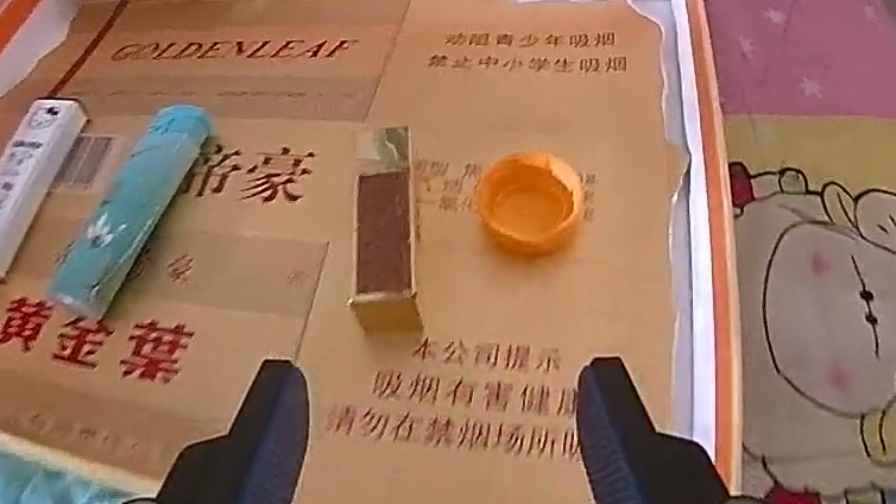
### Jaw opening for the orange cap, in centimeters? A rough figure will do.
3 centimetres.

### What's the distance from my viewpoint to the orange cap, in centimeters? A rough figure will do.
22 centimetres.

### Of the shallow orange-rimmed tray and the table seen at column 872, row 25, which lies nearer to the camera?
The shallow orange-rimmed tray.

